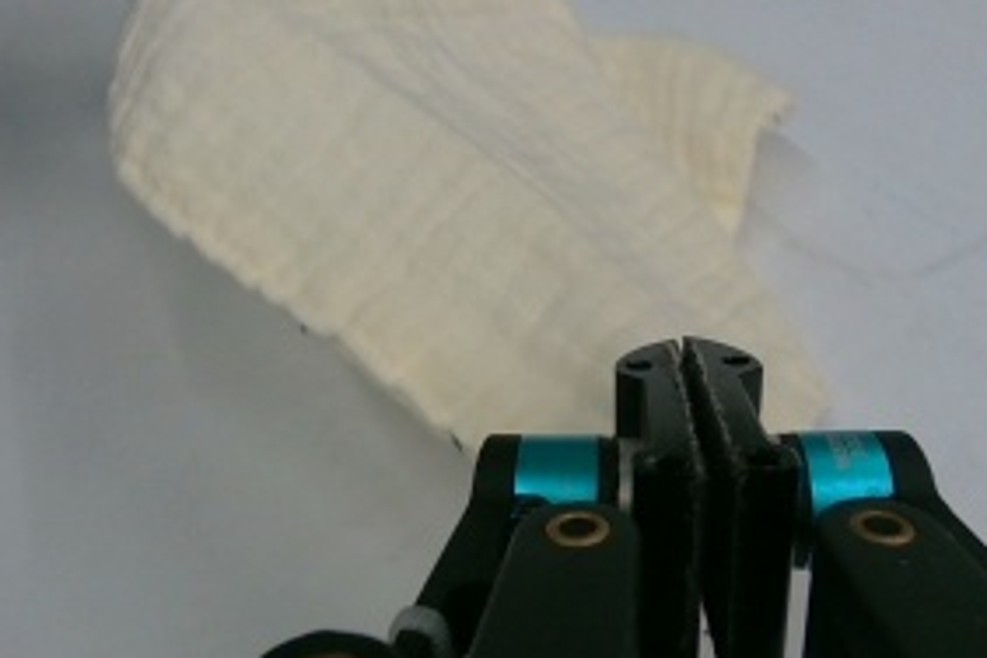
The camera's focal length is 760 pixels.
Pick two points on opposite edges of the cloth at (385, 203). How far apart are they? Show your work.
Actual size ≈ 15.0 cm
Edges: (148, 203), (740, 203)
Size in the image = 740 - 148 = 592 px
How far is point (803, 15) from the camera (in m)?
0.288
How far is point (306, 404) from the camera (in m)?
0.194
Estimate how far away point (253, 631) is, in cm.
16.0
